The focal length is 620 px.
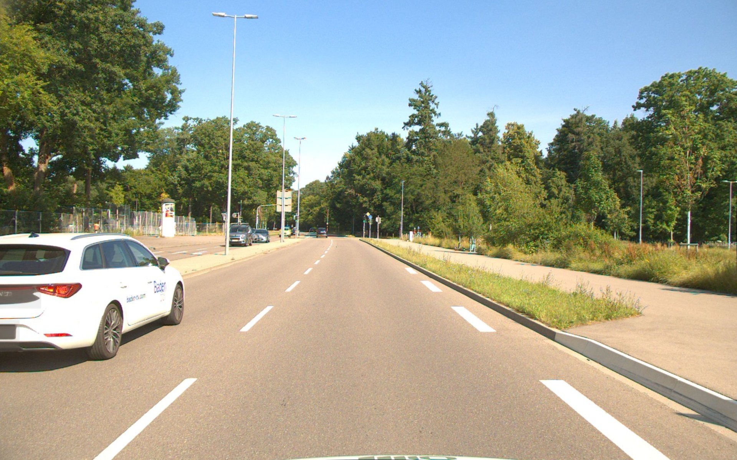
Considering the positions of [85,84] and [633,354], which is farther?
[85,84]

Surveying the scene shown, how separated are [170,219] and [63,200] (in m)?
16.3

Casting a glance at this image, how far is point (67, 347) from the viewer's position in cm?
610

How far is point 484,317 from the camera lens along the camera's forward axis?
1085 centimetres

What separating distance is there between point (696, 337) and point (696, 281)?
1013 centimetres

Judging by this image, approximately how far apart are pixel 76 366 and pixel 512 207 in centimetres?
3469

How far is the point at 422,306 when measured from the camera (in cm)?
1238

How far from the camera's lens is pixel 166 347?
320 inches

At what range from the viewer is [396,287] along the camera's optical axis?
16.3 meters

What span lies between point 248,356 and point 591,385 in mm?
3903

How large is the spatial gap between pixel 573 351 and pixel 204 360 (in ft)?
14.9

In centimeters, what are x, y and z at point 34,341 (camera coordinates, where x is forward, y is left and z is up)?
(572, 314, -101)

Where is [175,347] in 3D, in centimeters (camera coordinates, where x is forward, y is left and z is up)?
(803, 258, -150)

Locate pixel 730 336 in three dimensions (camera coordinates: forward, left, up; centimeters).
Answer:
(849, -488, -144)

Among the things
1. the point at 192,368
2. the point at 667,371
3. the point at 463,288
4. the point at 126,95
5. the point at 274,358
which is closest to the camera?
the point at 667,371

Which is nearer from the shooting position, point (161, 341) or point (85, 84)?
point (161, 341)

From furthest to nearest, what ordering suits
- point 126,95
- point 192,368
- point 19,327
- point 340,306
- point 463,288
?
point 126,95, point 463,288, point 340,306, point 192,368, point 19,327

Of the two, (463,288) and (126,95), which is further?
(126,95)

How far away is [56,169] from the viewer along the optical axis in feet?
191

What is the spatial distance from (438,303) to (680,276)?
29.6 feet

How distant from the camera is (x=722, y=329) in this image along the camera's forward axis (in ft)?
30.3

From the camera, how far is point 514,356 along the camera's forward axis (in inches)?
295

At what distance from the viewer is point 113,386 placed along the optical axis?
20.1 ft
